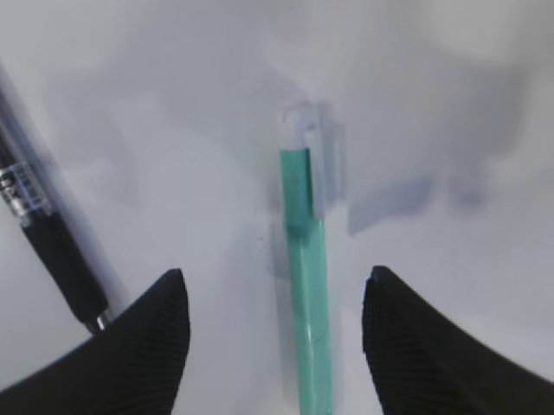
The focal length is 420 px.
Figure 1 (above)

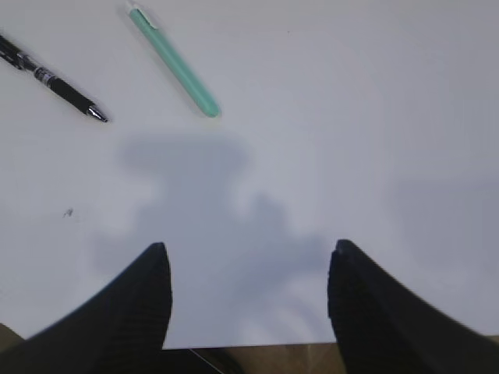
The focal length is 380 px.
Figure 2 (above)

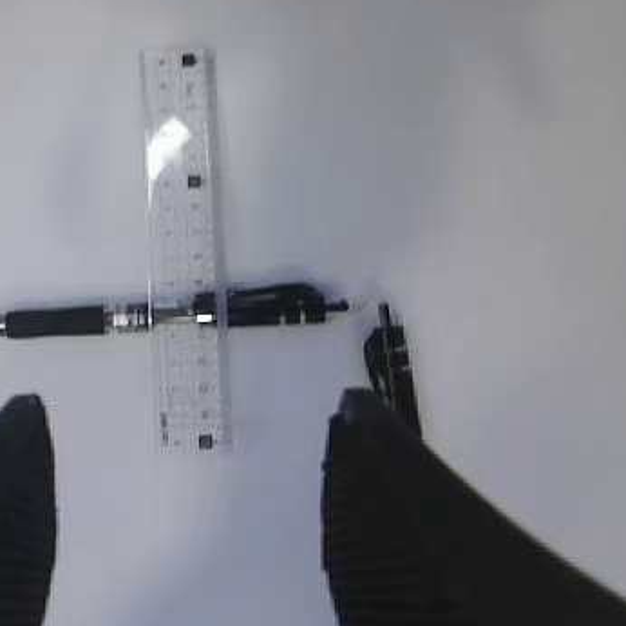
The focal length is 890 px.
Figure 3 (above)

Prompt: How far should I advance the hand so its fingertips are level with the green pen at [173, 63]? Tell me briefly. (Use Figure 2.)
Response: Looks like 21.9 cm.

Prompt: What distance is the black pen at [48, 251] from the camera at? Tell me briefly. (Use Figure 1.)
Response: 14.2 cm.

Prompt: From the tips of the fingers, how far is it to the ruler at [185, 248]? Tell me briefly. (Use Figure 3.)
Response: Approximately 22.3 cm.

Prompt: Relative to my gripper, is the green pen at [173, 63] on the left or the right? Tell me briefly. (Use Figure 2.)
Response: That's left.

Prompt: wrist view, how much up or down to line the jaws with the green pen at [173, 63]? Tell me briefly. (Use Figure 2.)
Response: Looks like 2.5 cm up.

